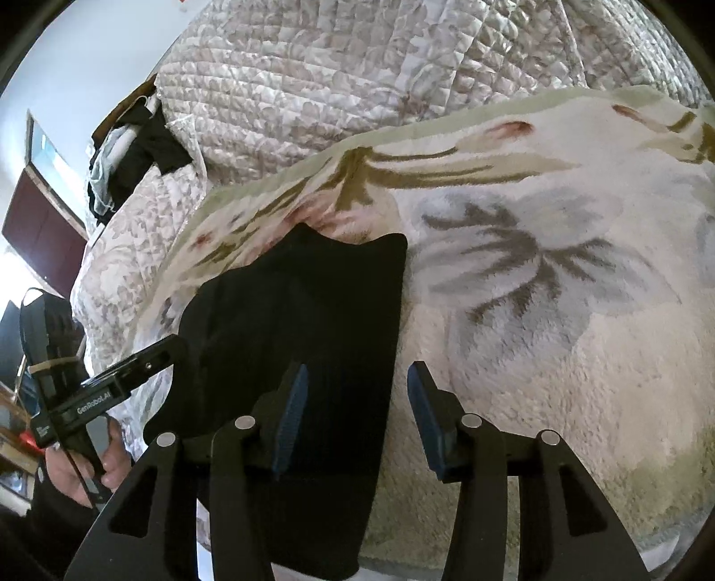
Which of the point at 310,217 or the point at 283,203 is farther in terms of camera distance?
the point at 283,203

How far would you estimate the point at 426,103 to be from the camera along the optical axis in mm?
339

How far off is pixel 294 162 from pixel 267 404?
505mm

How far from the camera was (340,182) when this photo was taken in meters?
0.312

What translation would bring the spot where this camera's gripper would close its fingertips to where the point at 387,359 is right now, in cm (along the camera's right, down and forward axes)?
(1.6, -0.5, 1.5)

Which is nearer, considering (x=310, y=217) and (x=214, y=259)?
(x=310, y=217)

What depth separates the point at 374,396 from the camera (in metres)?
0.134

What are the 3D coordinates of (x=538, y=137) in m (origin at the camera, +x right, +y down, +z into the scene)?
(0.187, -0.166, 0.198)

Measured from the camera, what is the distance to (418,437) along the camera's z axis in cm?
11.6

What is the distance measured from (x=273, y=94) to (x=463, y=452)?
56.1cm

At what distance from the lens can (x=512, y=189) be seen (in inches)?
7.10

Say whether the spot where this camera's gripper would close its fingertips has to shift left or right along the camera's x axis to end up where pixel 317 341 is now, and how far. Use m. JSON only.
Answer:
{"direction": "left", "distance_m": 0.024}

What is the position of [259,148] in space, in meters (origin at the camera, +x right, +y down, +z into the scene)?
(-0.193, -0.305, 0.470)

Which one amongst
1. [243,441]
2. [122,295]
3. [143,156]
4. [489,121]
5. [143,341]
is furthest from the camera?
[143,156]

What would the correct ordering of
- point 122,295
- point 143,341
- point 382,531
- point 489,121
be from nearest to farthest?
1. point 382,531
2. point 489,121
3. point 143,341
4. point 122,295

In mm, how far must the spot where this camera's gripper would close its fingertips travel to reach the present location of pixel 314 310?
61

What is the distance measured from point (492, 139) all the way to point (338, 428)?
0.301m

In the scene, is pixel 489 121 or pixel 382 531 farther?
pixel 489 121

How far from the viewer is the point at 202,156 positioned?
48.8 cm

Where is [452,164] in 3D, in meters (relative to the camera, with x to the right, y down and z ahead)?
(0.097, -0.136, 0.239)

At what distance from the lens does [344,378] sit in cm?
14.1

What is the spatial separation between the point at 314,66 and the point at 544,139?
38.3cm

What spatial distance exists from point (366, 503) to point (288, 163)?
543mm

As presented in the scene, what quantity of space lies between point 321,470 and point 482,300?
0.408ft

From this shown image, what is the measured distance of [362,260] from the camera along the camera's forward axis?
0.189 meters

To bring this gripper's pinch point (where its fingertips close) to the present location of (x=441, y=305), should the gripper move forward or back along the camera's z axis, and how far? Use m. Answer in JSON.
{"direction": "forward", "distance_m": 0.025}

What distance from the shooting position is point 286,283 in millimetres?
200
